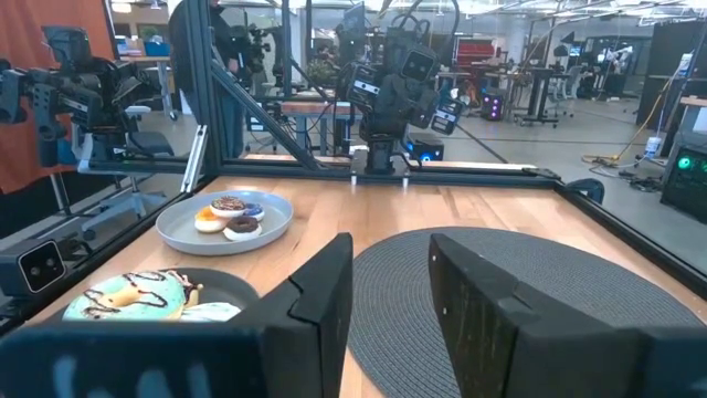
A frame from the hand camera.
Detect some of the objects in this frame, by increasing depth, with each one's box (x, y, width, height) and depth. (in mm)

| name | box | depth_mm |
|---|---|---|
| mint green frosted donut | [63, 271, 133, 50] | 284 |
| dark gray round placemat | [349, 228, 354, 170] | 332 |
| dark gray plate | [48, 268, 210, 54] | 381 |
| small donut | [223, 216, 39, 26] | 491 |
| small donut | [194, 207, 34, 26] | 506 |
| small donut | [211, 196, 34, 23] | 512 |
| light gray plate | [156, 191, 138, 64] | 521 |
| small donut | [242, 203, 23, 19] | 543 |
| office chair | [546, 44, 23, 73] | 4047 |

